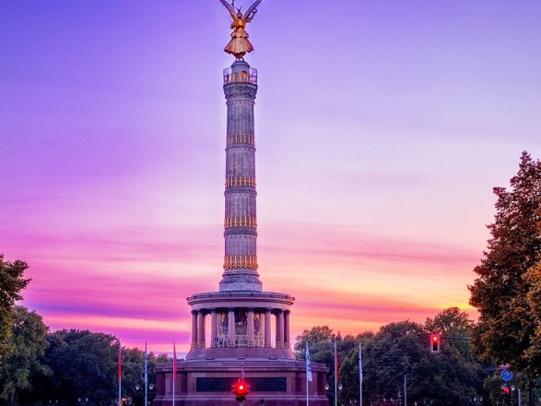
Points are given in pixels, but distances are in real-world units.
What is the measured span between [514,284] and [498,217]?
14.9 ft

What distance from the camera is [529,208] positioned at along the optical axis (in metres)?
57.4

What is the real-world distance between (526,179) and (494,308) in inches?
280

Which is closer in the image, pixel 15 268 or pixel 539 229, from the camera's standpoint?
pixel 539 229

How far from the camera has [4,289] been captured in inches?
2341

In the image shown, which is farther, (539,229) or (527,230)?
(527,230)

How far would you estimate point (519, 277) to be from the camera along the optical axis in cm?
5719

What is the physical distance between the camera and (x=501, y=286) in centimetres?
5761

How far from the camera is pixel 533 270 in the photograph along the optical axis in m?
45.0

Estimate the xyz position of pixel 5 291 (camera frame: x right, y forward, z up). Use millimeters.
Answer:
(-14426, 59676, -4801)

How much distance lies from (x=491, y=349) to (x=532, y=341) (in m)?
9.86

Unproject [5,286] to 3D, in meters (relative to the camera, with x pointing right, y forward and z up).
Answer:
(-14.32, 59.24, -4.52)

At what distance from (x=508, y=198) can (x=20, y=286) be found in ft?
88.5

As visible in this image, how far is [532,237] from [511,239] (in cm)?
144

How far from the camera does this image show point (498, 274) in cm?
5836

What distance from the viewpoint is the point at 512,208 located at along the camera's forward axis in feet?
194

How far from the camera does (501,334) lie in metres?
55.1

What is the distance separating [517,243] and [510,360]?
6.07m

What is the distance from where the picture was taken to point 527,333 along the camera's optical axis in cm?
5312

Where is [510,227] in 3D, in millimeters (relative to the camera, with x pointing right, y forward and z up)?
(12678, 58406, -1293)

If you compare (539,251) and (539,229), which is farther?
(539,251)
